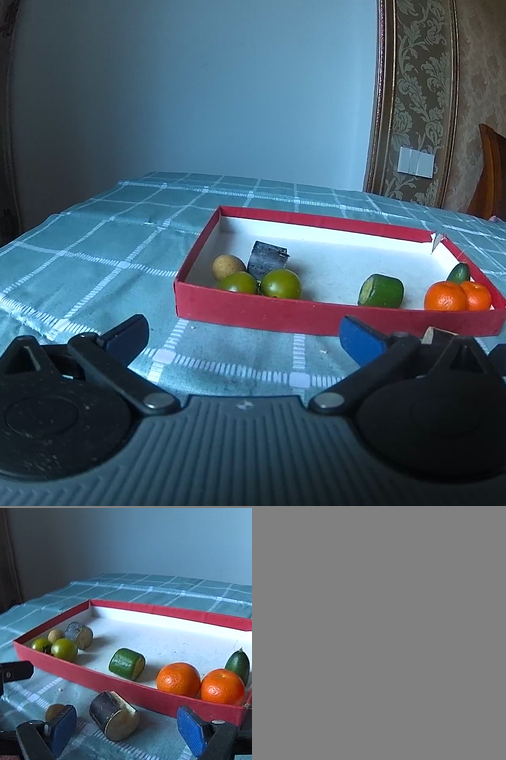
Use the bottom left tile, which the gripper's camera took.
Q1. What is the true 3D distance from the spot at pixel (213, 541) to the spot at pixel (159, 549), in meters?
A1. 0.215 meters.

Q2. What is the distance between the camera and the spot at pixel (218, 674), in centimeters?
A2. 21.9 centimeters.

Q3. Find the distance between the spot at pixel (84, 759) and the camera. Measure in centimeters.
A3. 18.3 centimeters.

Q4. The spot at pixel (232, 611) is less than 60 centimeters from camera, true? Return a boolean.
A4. True

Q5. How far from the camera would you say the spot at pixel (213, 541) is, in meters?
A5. 0.827 meters.

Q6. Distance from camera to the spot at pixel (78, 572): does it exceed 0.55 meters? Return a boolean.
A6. True

